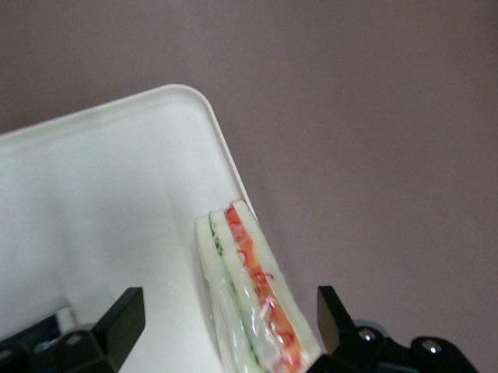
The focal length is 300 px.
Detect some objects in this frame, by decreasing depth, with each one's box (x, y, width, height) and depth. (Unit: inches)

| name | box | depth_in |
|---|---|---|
| white tray | [0, 85, 249, 288] | 10.3 |
| wrapped sandwich | [196, 201, 125, 172] | 8.0 |

